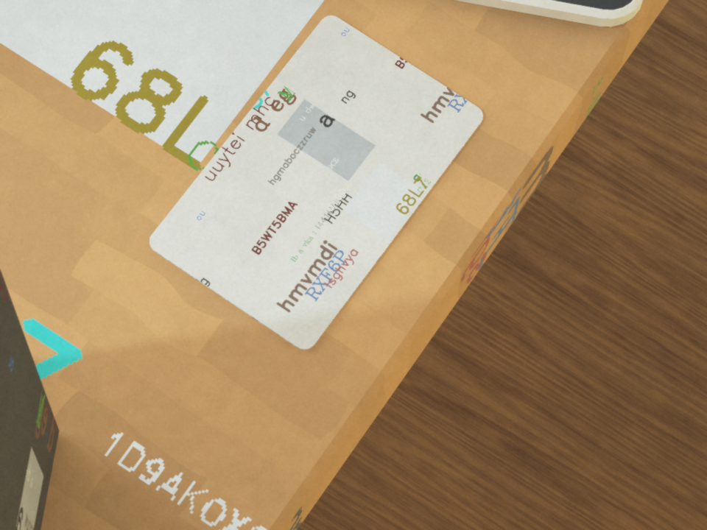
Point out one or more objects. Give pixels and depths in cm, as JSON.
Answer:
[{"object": "card", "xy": [316, 182], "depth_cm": 63.1}]

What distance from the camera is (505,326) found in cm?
134.1

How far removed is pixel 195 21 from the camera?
2.126 ft

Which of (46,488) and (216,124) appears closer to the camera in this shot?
(46,488)

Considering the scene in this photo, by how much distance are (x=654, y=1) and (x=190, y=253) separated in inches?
6.04

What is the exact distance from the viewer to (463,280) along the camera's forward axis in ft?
2.094

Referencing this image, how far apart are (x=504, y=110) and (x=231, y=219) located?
82 millimetres

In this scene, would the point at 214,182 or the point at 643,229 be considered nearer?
the point at 214,182

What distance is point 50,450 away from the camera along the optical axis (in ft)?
1.949

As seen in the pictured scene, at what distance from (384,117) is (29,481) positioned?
5.81 inches

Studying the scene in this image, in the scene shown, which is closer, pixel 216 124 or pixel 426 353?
pixel 216 124

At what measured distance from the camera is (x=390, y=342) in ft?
2.020

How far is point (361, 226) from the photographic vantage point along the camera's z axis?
0.626 m

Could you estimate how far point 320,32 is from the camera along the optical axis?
647 mm

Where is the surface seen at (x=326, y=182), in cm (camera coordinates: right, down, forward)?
(-0.7, -2.2, 63.1)

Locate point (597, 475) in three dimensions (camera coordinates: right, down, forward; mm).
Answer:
(139, 120, 1310)

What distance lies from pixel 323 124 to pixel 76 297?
83mm

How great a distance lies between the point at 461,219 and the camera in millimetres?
628
